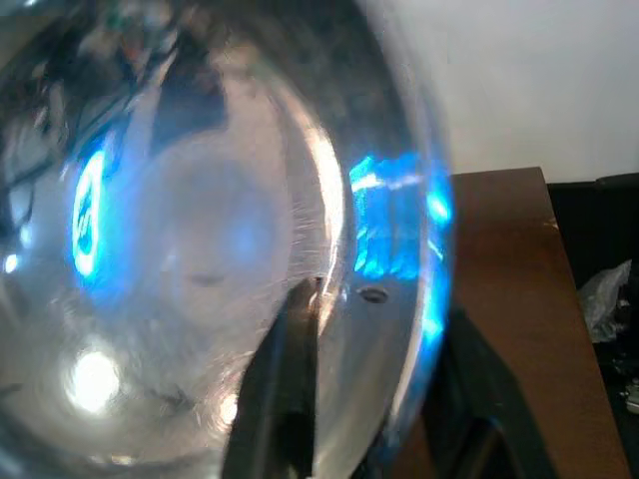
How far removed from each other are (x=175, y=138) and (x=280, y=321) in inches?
2.98

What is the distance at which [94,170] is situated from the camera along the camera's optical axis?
0.134m

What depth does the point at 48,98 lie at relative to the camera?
12.9 cm

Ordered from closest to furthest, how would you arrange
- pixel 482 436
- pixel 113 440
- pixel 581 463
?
pixel 482 436
pixel 113 440
pixel 581 463

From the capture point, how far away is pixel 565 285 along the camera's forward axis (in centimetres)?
34.4

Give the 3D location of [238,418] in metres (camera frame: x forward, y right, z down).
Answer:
(0.067, -0.013, 0.031)

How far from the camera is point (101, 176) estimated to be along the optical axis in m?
0.134

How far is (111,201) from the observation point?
0.439 feet

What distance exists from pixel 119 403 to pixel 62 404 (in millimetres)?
19

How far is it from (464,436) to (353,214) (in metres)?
0.060

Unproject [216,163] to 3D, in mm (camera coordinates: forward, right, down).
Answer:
(125, -32, -22)

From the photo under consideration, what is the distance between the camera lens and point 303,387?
0.232 ft

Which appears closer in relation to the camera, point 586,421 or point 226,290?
point 226,290

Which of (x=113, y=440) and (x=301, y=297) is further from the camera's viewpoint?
(x=113, y=440)

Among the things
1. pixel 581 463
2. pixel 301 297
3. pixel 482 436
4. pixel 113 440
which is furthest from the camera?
pixel 581 463

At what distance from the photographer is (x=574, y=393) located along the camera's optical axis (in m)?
0.261

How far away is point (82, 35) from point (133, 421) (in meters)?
0.117

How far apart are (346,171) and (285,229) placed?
0.97 inches

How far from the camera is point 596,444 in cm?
23.2

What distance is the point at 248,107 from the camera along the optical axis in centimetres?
12.1

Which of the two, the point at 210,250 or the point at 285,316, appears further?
the point at 210,250

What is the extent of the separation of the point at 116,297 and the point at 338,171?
0.274ft

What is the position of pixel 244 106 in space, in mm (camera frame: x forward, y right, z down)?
(121, -22, -38)
